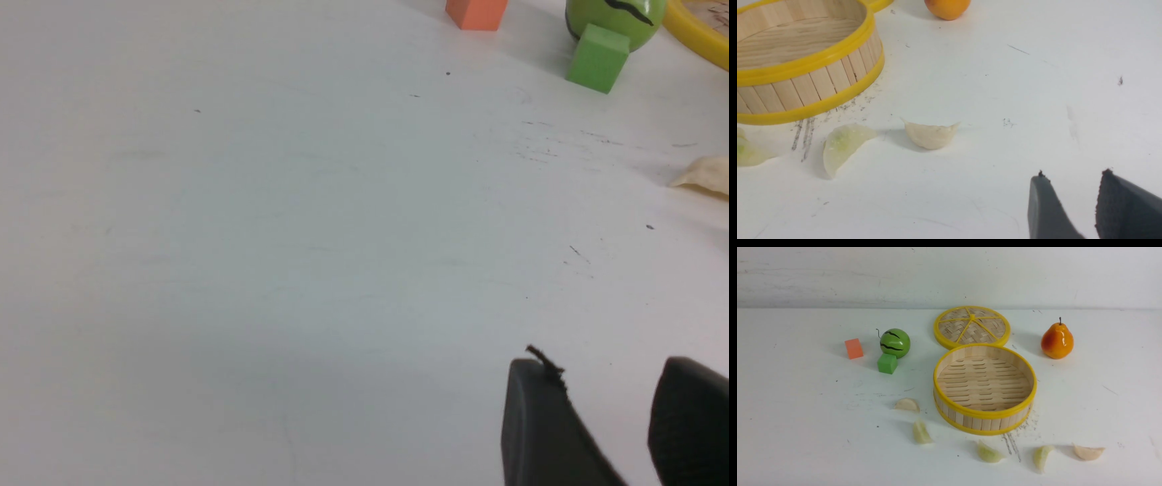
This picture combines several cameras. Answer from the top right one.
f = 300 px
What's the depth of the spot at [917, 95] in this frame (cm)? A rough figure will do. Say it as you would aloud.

Thirty-six centimetres

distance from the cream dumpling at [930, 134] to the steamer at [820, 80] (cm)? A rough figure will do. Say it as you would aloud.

Fourteen centimetres

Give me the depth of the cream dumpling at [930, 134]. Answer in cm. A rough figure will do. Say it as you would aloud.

Twenty-nine centimetres

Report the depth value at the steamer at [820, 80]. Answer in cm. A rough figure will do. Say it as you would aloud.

Thirty-three centimetres

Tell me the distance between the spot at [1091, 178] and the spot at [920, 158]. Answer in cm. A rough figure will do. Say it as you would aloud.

Fifteen centimetres

